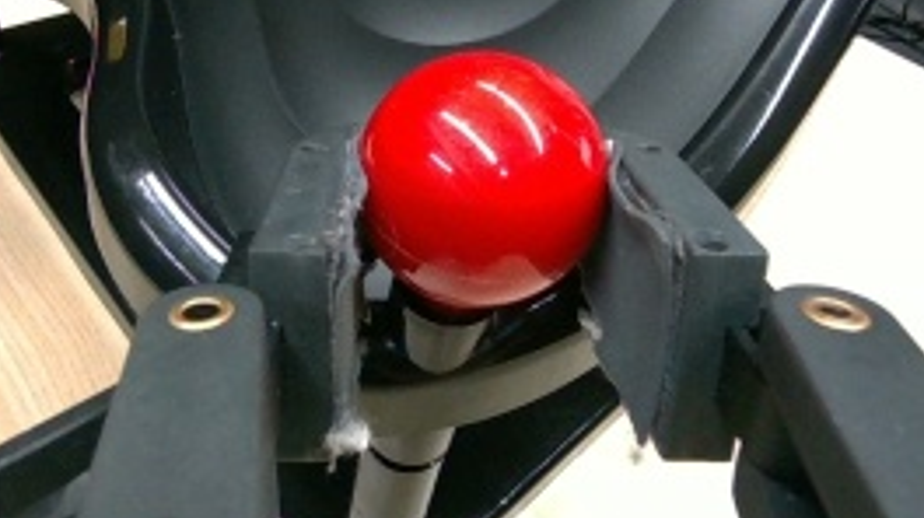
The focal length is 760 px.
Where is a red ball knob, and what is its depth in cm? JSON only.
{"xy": [484, 145], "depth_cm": 8.3}
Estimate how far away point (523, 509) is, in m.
0.21
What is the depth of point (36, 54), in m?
0.32
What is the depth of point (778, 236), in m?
0.31
